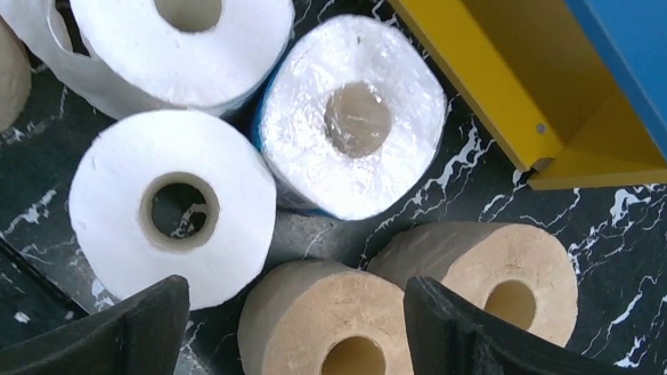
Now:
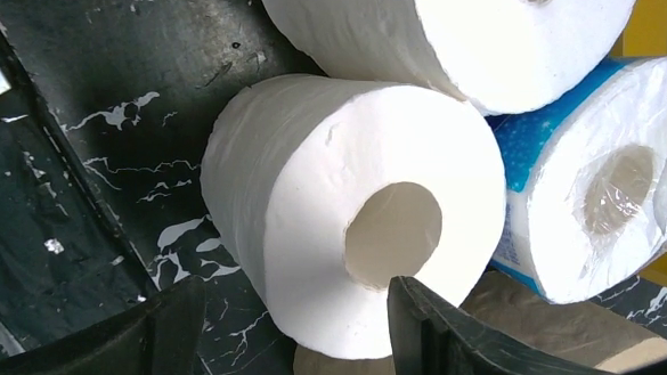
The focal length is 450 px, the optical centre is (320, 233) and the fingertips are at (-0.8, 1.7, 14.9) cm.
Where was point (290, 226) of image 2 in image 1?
[92, 226]
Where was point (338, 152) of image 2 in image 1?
[105, 171]
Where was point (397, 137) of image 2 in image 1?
[144, 147]
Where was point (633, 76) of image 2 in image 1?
[307, 42]
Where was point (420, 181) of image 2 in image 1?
[178, 169]
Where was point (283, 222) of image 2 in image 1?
[86, 225]
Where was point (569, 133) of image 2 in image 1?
[274, 97]
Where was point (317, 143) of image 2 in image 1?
[87, 170]
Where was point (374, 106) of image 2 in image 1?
[118, 135]
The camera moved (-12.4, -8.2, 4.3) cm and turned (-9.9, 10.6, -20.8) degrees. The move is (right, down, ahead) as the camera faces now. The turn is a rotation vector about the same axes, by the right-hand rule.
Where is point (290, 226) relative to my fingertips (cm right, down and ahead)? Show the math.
Match in image 1: (92, 226)
Lens distortion: small
Corrected for the turn = (92, 226) rotated by (9.9, -10.6, 20.8) degrees = (2, 32)
Parallax in x = 2 − 290 = -288 px
Pixels from centre = 2 − 320 = -318 px
Depth = (focal length × move right − pixels from centre × move ahead) / parallax = (450 × (-12.4) − (-318) × 4.3) / (-288) = (-5580 − (-1367.4)) / (-288) = -4212.6 / (-288) = 14.6 cm
Right of the camera = (x − centre x) × depth / focal length = (290 − 320) × 14.6 / 450 = -1.0 cm
Down from the camera = (y − centre y) × depth / focal length = (226 − 233) × 14.6 / 450 = -0.2 cm
From the fingertips = (right, down, depth) − fingertips = (-1.0, -0.2, 14.6) − (-0.8, 1.7, 14.9) = (-0.2, -1.9, -0.3) cm
Between the fingers? maybe
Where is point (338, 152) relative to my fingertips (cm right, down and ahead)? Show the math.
Match in image 1: (105, 171)
Lens distortion: small
Corrected for the turn = (105, 171) rotated by (9.9, -10.6, 20.8) degrees = (36, -25)
Parallax in x = 36 − 338 = -302 px
Pixels from centre = 36 − 320 = -284 px
Depth = (focal length × move right − pixels from centre × move ahead) / parallax = (450 × (-12.4) − (-284) × 4.3) / (-302) = (-5580 − (-1221.2)) / (-302) = -4358.8 / (-302) = 14.4 cm
Right of the camera = (x − centre x) × depth / focal length = (338 − 320) × 14.4 / 450 = 0.6 cm
Down from the camera = (y − centre y) × depth / focal length = (152 − 233) × 14.4 / 450 = -2.6 cm
From the fingertips = (right, down, depth) − fingertips = (0.6, -2.6, 14.4) − (-0.8, 1.7, 14.9) = (1.4, -4.3, -0.5) cm
Between the fingers? no
